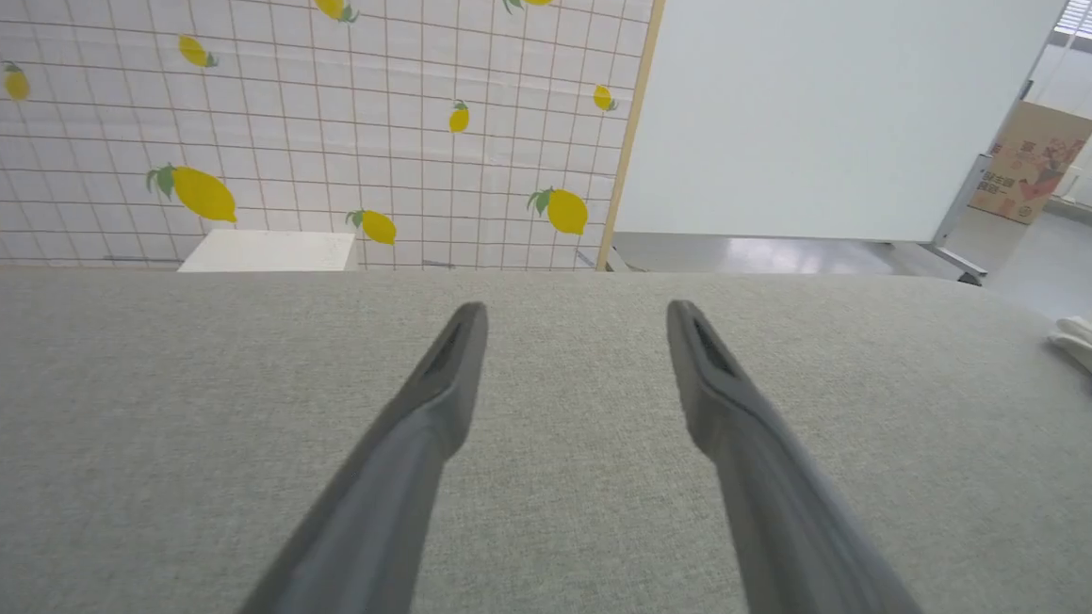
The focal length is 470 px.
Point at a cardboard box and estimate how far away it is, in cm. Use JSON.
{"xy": [1046, 134], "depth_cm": 185.5}
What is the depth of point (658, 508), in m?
0.197
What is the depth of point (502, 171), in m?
0.813
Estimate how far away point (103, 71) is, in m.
0.603
